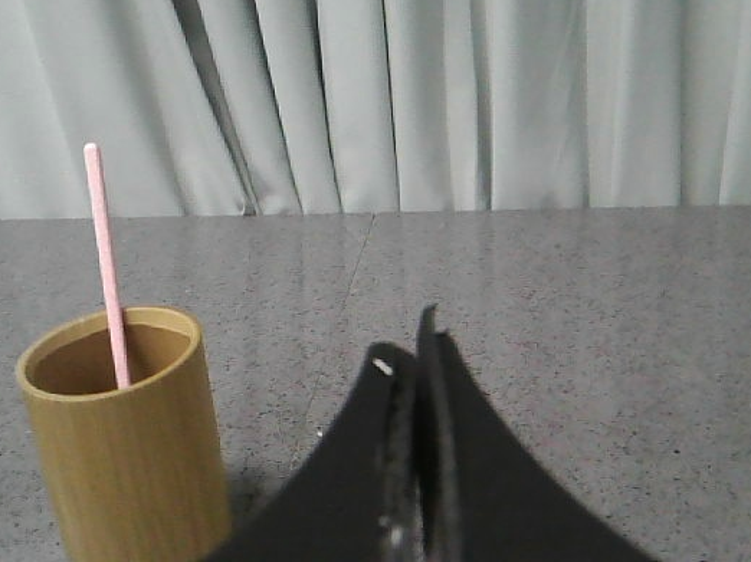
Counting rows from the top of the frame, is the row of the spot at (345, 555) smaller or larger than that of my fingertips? larger
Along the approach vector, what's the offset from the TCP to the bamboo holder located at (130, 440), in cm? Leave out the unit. 15.4
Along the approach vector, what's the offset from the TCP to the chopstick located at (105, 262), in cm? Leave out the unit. 23.1
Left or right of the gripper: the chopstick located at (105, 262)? left
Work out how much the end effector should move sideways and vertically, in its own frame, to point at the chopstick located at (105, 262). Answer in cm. left by 15.5; down by 8.6
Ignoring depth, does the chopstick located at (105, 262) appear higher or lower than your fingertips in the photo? higher
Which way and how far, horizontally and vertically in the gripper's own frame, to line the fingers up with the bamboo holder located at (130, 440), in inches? left by 4.7; down by 5.3
